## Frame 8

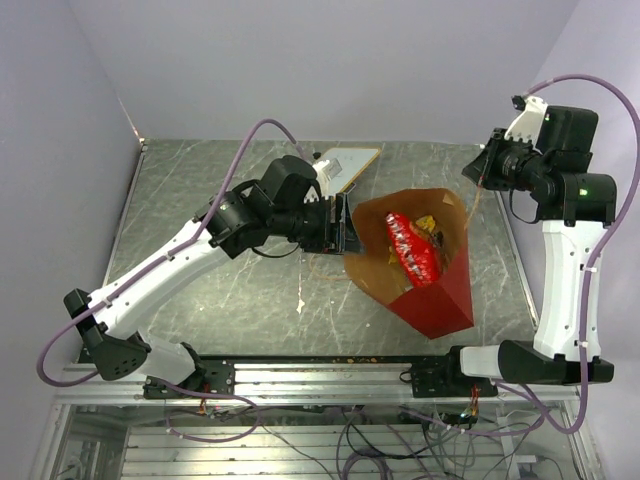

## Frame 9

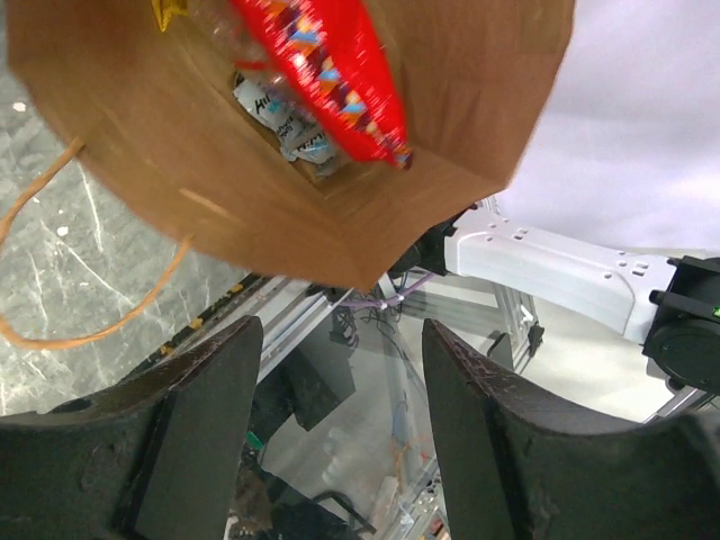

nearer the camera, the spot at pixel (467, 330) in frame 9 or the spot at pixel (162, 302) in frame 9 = the spot at pixel (162, 302) in frame 9
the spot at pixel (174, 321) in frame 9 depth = 0.424 metres
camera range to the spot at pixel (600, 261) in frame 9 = 0.396 metres
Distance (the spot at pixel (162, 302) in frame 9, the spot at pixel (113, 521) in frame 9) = 0.369 metres
